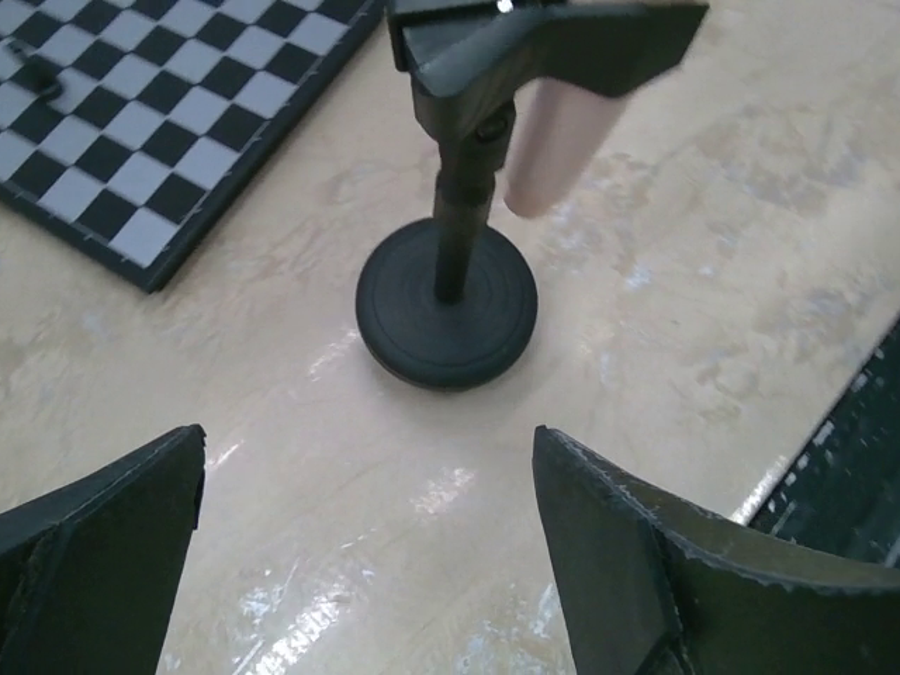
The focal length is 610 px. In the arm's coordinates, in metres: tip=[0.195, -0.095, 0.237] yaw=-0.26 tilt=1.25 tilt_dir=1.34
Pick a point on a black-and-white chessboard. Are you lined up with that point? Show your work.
Black-and-white chessboard: pixel (123, 162)
Spot straight below the gripper: (414, 536)
Error right in the picture ≈ -0.212 m
Error up in the picture ≈ 0.261 m
Picture right, in the arm's axes = (cos(yaw), sin(yaw)) = (cos(-0.26), sin(-0.26)) = (0.966, -0.257)
Picture up, in the arm's axes = (-sin(yaw), cos(yaw)) = (0.257, 0.966)
Move = error right × picture right + error up × picture up = -0.212 × (0.966, -0.257) + 0.261 × (0.257, 0.966) = (-0.138, 0.307) m
New position = tip + move = (0.195, -0.095) + (-0.138, 0.307) = (0.057, 0.212) m
Distance to move = √((-0.138)² + 0.307²) = 0.337 m
Lined up (within 0.02 m)? 0.337 ≥ 0.02, so no
